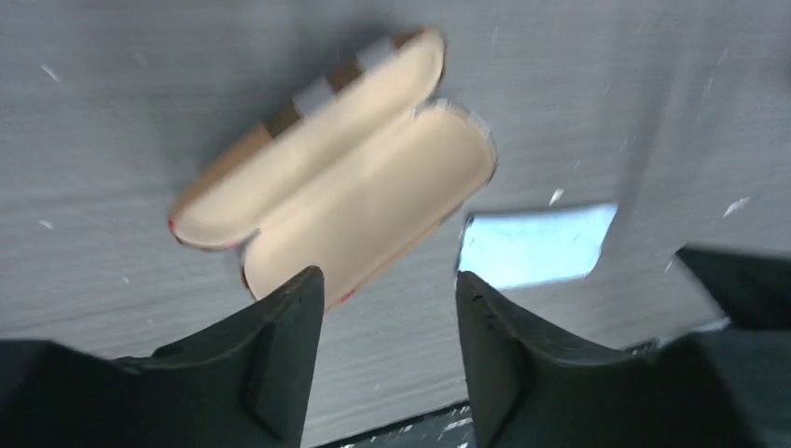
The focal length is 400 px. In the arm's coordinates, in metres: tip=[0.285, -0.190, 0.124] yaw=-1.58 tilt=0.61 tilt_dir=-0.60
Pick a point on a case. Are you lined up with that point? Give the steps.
Case: at (341, 179)
Where the gripper would land if lowered straight down: (330, 199)
Offset right in the image ≈ 0.008 m
Offset up in the image ≈ 0.010 m
Image right, in the arm's axes = (cos(yaw), sin(yaw)) = (cos(-1.58), sin(-1.58)) = (-0.009, -1.000)
Image up, in the arm's axes = (-sin(yaw), cos(yaw)) = (1.000, -0.009)
Move = offset right × image right + offset up × image up = 0.008 × (-0.009, -1.000) + 0.010 × (1.000, -0.009) = (0.010, -0.008) m
New position = tip + move = (0.285, -0.190) + (0.010, -0.008) = (0.295, -0.198) m
Distance to move = √(0.010² + (-0.008)²) = 0.013 m
Lined up (within 0.02 m)? 0.013 < 0.02, so yes
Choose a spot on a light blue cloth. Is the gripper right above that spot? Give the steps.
Light blue cloth: at (525, 247)
Where the gripper would land if lowered straight down: (330, 199)
Offset right in the image ≈ 0.154 m
Offset up in the image ≈ -0.061 m
Image right, in the arm's axes = (cos(yaw), sin(yaw)) = (cos(-1.58), sin(-1.58)) = (-0.009, -1.000)
Image up, in the arm's axes = (-sin(yaw), cos(yaw)) = (1.000, -0.009)
Move = offset right × image right + offset up × image up = 0.154 × (-0.009, -1.000) + (-0.061) × (1.000, -0.009) = (-0.062, -0.153) m
New position = tip + move = (0.285, -0.190) + (-0.062, -0.153) = (0.223, -0.343) m
Distance to move = √((-0.062)² + (-0.153)²) = 0.165 m
Lined up (within 0.02 m)? 0.165 ≥ 0.02, so no
